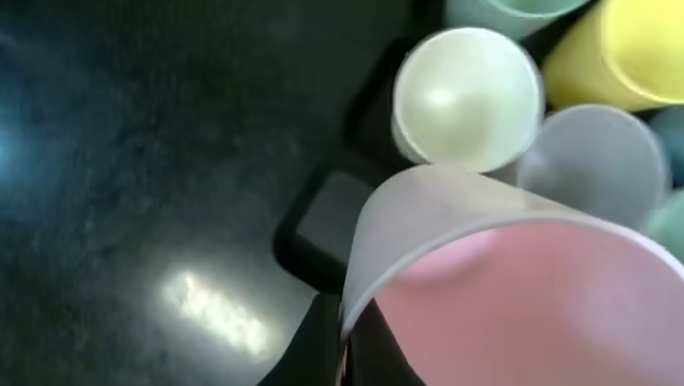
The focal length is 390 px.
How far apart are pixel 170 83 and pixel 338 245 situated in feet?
0.58

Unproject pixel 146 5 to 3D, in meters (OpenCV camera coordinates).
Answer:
(-0.151, -0.144, 0.293)

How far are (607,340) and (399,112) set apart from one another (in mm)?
143

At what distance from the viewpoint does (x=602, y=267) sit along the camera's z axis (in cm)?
9.6

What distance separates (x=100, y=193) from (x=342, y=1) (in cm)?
23.4

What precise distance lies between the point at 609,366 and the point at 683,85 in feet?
0.67

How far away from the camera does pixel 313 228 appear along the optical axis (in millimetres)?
289

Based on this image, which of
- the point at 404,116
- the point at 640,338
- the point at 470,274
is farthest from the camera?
the point at 404,116

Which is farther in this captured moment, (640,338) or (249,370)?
(249,370)

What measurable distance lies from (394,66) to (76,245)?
274mm

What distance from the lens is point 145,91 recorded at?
288mm

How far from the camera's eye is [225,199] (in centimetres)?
28.6

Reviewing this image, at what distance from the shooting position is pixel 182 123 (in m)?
0.29

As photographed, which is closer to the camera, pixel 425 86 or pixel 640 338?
pixel 640 338

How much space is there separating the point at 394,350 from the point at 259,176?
233 mm

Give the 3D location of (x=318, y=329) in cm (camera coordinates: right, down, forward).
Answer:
(-0.5, 2.7, 7.7)

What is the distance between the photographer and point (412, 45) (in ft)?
0.99

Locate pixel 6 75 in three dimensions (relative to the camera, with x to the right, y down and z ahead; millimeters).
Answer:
(-256, -90, 284)

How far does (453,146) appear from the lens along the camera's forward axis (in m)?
0.21

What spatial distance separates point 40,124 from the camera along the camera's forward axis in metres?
0.28

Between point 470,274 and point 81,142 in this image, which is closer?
point 470,274

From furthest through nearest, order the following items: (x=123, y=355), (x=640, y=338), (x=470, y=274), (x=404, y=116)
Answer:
(x=123, y=355) > (x=404, y=116) > (x=470, y=274) > (x=640, y=338)

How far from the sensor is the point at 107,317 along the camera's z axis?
0.28 metres
